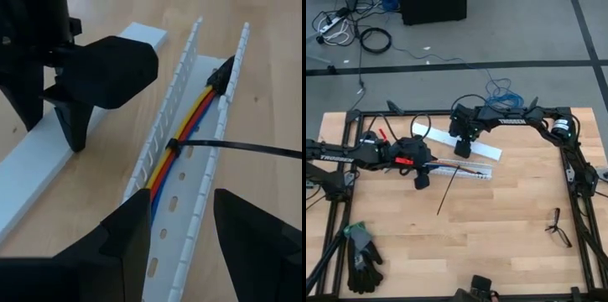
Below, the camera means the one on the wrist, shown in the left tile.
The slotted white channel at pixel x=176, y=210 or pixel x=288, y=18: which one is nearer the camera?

the slotted white channel at pixel x=176, y=210

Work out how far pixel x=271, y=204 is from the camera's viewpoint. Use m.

approximately 0.20 m

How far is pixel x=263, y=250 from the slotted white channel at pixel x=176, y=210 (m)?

approximately 0.15 m

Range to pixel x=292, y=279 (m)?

approximately 0.05 m

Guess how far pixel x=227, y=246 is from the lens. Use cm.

approximately 9 cm

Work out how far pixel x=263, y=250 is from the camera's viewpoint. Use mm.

approximately 66 mm

